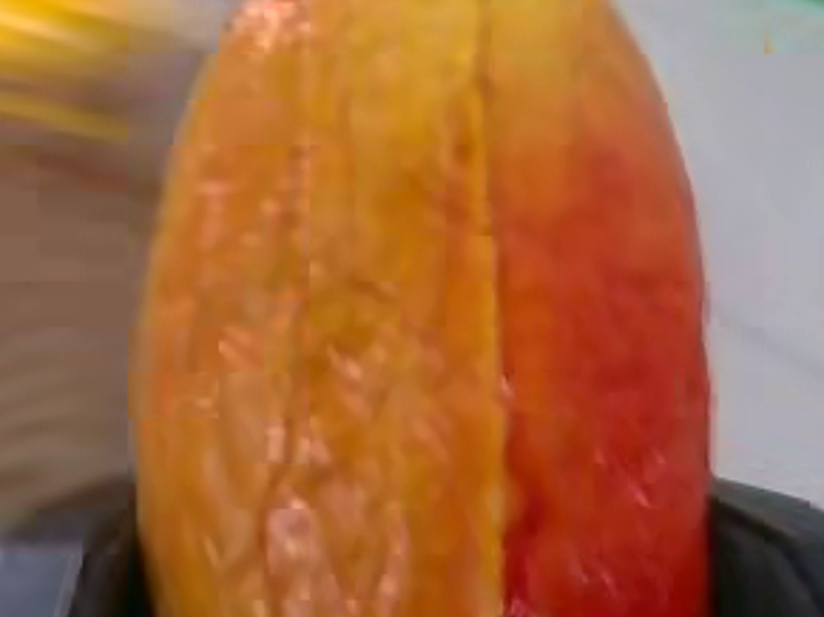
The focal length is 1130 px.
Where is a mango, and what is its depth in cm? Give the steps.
Location: (419, 365)
Edge pixels: (140, 514), (706, 514)
Span in the image = 706 - 140 = 566 px
True span ≈ 3.8 cm
Depth = focal length · true span / span in the image = 1130 · 3.8 / 566 = 7.6 cm
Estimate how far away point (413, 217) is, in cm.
7.2
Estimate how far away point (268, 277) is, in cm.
7.4
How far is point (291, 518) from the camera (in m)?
0.069
